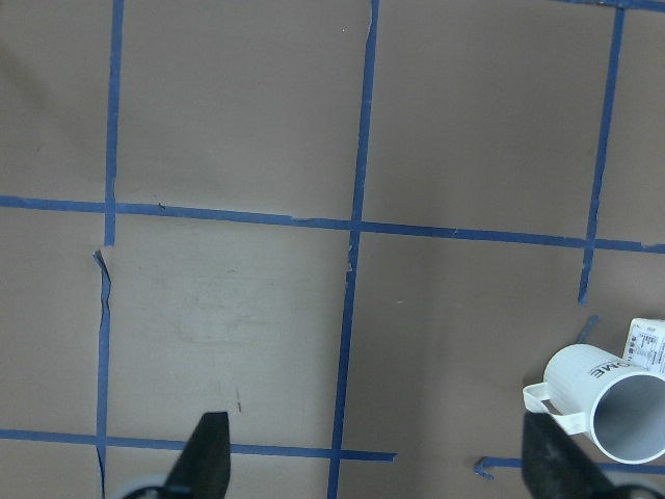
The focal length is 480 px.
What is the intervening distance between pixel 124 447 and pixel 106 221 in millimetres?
233

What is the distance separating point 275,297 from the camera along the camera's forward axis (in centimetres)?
48.8

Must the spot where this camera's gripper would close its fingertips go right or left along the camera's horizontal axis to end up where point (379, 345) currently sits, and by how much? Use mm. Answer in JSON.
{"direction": "right", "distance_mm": 33}

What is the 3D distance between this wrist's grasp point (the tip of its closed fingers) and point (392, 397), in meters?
0.358

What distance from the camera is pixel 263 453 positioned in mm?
503

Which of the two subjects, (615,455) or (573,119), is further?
(573,119)

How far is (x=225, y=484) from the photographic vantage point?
0.467ft

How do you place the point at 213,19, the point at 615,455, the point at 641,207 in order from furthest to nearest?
the point at 641,207 > the point at 213,19 > the point at 615,455

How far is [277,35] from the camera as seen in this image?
0.464m

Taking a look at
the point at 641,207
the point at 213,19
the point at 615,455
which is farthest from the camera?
the point at 641,207

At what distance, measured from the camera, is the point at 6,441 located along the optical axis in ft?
1.611

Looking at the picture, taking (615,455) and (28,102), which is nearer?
(615,455)

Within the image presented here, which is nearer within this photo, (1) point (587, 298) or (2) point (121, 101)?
(2) point (121, 101)

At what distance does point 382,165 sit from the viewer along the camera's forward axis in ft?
1.574

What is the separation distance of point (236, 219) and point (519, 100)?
1.000 ft

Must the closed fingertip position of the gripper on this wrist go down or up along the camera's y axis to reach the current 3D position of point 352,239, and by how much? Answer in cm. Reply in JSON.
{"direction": "up", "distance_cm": 6.9}

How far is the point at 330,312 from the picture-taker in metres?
0.492

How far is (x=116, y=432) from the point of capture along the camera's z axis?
495 mm

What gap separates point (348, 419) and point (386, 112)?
315mm

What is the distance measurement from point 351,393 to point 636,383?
0.271m

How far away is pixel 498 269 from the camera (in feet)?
1.621

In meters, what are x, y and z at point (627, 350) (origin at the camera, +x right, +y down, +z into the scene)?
(0.308, 0.105, 0.507)

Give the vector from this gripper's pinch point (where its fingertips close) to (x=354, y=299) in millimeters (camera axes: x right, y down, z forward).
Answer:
(7, -8, 331)

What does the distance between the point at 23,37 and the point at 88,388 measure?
1.138ft

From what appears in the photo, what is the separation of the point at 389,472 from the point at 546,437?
42.2 centimetres

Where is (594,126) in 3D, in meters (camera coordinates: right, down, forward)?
(0.261, -0.126, 0.484)

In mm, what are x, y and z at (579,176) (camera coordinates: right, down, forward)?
(247, -76, 488)
